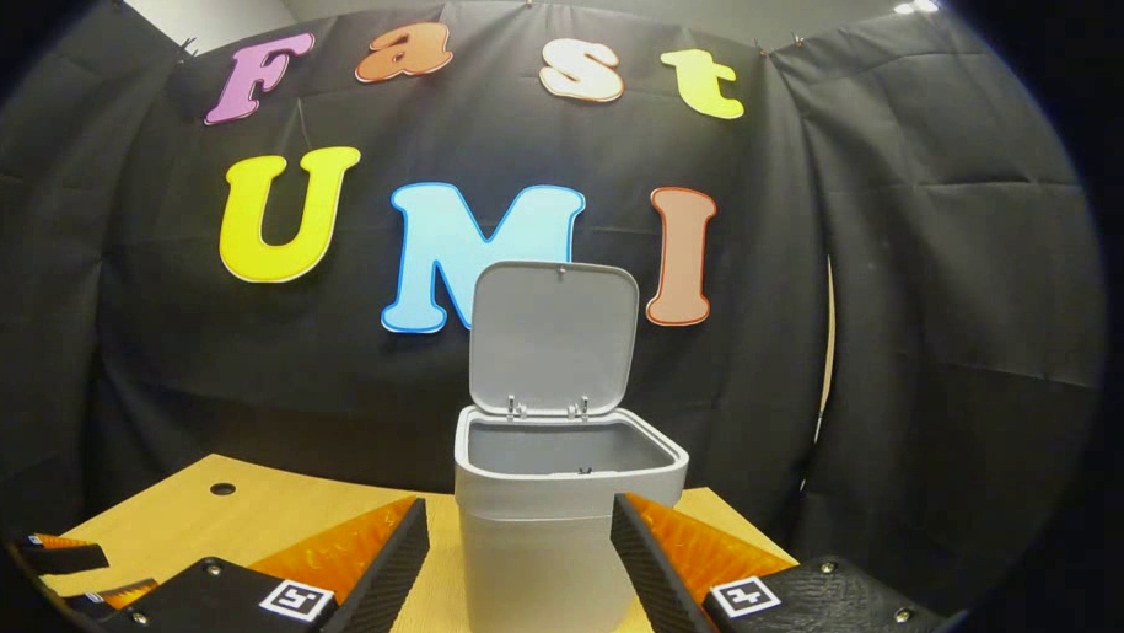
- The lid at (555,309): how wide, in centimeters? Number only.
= 19.2
